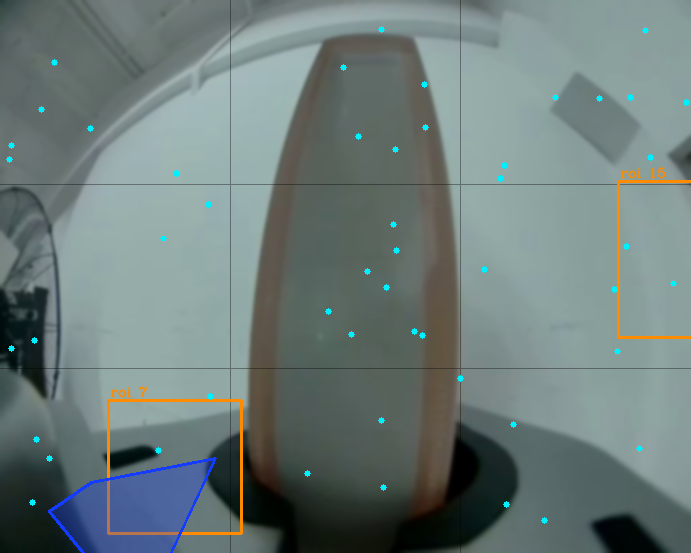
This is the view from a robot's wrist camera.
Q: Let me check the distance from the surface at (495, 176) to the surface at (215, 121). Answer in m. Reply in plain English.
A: Roughly 0.759m in a straight line.
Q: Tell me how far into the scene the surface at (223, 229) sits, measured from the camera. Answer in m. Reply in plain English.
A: Roughly 0.378m from the viewpoint.
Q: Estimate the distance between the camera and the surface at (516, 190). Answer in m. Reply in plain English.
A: About 0.297m.
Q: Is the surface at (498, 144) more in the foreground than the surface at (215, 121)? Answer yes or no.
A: Yes.
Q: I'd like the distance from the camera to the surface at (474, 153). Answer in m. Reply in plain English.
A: Its depth is about 0.330m.
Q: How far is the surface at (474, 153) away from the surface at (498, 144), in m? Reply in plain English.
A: Approximately 0.073m.
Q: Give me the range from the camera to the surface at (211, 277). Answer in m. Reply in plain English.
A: Maybe 0.351m.
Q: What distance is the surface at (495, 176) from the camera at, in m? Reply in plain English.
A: Roughly 0.311m.
